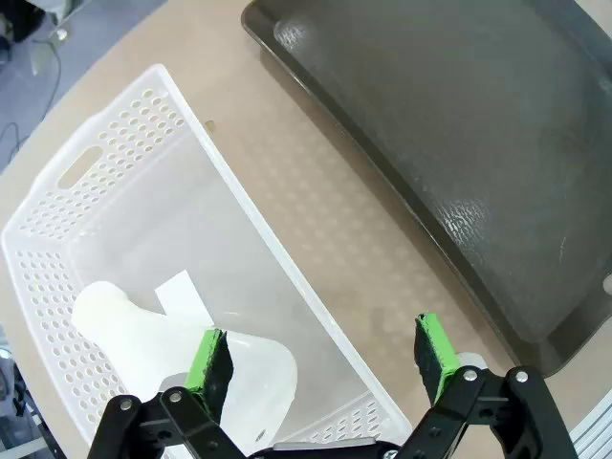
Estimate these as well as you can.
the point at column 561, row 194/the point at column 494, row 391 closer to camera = The point at column 494, row 391
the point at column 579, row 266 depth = 0.22 m
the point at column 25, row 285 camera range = 0.22 m
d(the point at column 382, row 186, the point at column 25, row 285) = 0.31 m
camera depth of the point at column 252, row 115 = 0.27 m
